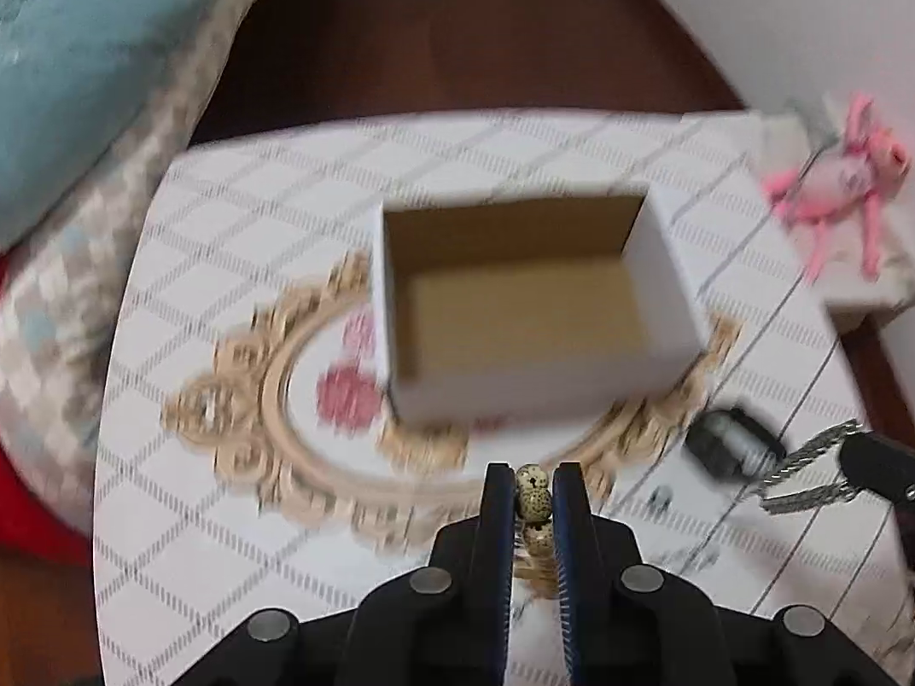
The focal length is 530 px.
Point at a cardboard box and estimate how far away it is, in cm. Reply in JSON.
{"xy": [536, 305], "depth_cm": 35.5}
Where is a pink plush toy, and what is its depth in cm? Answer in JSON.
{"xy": [821, 194], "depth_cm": 76.3}
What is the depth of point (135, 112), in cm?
39.0
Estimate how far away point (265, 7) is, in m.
1.298
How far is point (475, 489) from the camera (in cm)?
29.5
